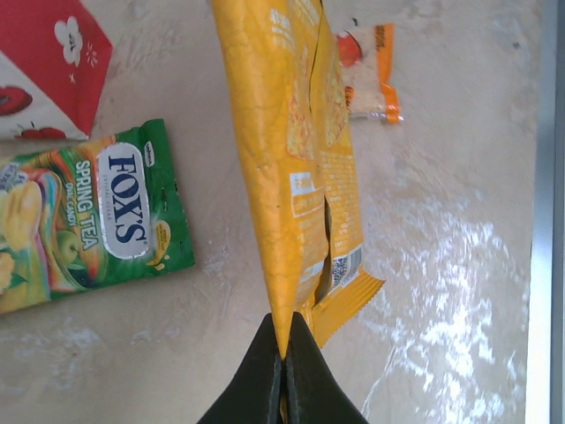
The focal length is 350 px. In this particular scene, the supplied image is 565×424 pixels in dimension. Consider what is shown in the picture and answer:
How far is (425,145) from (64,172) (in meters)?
0.290

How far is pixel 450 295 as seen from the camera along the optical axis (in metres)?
0.245

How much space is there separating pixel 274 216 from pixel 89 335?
243 mm

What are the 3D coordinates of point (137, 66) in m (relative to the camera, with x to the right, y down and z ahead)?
(-0.138, -0.139, 0.332)

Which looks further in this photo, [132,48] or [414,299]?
[132,48]

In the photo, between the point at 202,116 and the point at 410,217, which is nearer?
the point at 410,217

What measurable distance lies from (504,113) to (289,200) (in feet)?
1.009

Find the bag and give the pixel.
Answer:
(53,71)

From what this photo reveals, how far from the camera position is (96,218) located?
24.9 centimetres

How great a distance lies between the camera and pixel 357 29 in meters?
0.309

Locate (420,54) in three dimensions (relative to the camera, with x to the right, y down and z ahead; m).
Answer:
(0.133, -0.146, 0.321)

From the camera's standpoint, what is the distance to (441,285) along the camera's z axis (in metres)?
0.248

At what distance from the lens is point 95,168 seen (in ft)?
0.870

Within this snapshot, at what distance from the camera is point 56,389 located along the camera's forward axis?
0.774ft

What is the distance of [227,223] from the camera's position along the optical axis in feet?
0.893

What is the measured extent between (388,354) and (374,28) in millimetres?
270

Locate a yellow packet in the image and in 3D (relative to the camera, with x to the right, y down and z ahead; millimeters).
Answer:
(287, 159), at (2, -10, 70)

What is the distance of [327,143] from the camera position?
132 mm

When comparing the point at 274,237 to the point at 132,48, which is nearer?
the point at 274,237

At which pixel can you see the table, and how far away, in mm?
[441,266], 253 mm
